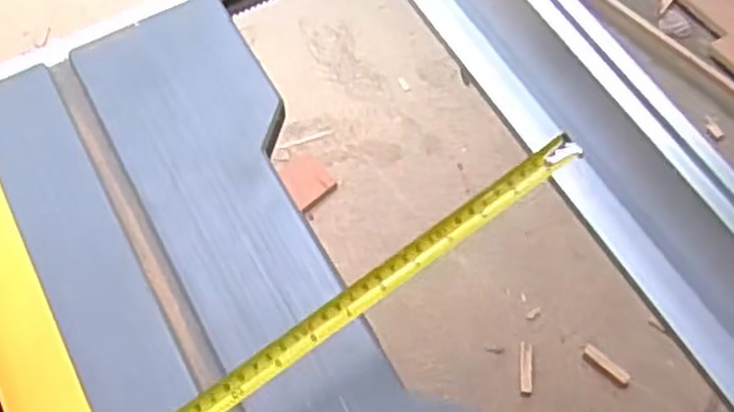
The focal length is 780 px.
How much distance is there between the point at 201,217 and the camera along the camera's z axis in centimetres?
57.4

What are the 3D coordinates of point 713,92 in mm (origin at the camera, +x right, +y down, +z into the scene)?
(661, -218, 1536)

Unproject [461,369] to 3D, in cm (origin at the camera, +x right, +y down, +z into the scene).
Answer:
(16.1, 28.2, 135.6)

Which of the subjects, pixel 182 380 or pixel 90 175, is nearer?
pixel 182 380

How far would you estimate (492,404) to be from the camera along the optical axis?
134.5 cm

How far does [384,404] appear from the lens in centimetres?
51.4

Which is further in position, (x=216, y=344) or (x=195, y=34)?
(x=195, y=34)

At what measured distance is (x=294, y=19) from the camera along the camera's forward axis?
64.71 inches

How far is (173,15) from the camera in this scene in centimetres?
64.9

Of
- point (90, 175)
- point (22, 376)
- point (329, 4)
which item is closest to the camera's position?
point (22, 376)

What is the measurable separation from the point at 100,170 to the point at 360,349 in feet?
0.794

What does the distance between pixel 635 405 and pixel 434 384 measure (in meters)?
0.336

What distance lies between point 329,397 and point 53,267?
21.9 centimetres

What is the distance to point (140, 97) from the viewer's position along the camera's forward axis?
0.616m

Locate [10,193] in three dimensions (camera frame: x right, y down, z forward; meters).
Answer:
(-0.269, -0.009, 0.574)

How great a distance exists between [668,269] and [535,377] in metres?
0.837

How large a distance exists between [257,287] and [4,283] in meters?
0.181

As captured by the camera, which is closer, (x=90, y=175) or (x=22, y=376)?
(x=22, y=376)

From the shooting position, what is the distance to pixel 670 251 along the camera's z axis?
1.837 ft

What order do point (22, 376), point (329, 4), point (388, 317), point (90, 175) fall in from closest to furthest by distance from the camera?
point (22, 376)
point (90, 175)
point (388, 317)
point (329, 4)

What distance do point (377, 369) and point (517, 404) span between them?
2.913 ft

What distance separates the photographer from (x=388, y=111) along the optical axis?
154.8cm

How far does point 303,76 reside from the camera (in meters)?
1.602
